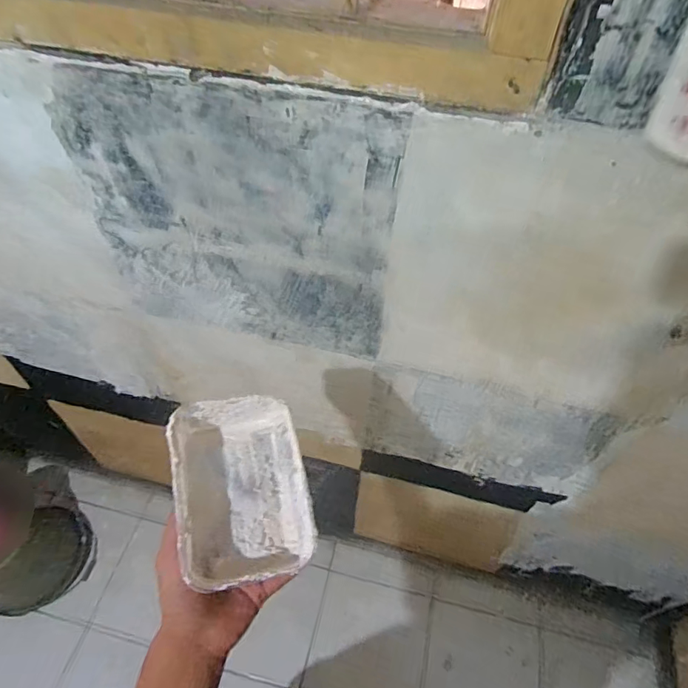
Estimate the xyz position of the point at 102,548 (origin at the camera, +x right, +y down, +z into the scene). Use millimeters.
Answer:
(-700, 592, 1411)

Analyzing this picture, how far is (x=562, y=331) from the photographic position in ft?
2.03

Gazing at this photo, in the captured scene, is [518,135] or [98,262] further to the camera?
[98,262]

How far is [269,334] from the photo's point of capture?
765 mm

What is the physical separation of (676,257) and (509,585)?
1.15 metres

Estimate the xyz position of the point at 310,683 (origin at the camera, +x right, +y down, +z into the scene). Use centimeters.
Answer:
(-8.9, 89.3, 128.2)

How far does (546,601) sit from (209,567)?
1202 millimetres

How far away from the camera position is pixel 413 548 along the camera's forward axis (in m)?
1.43

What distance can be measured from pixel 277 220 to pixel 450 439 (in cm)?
51.4

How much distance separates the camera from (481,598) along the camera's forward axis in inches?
53.88

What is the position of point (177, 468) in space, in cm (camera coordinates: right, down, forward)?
(-15.2, 11.3, 44.3)

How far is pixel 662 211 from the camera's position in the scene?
454 millimetres

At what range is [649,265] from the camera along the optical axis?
1.656 feet

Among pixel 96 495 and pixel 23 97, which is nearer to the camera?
pixel 23 97

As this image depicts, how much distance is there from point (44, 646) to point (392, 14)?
160.2 cm

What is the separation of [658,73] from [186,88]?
0.41 metres

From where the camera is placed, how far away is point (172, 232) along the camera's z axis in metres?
0.65

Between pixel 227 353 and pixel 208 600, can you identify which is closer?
pixel 208 600

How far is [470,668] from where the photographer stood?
1312 millimetres

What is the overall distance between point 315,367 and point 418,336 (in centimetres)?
20.8

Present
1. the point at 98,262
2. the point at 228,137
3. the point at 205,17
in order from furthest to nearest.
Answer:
1. the point at 98,262
2. the point at 228,137
3. the point at 205,17

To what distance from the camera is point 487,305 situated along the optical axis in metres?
0.62

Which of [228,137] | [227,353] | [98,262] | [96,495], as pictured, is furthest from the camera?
[96,495]
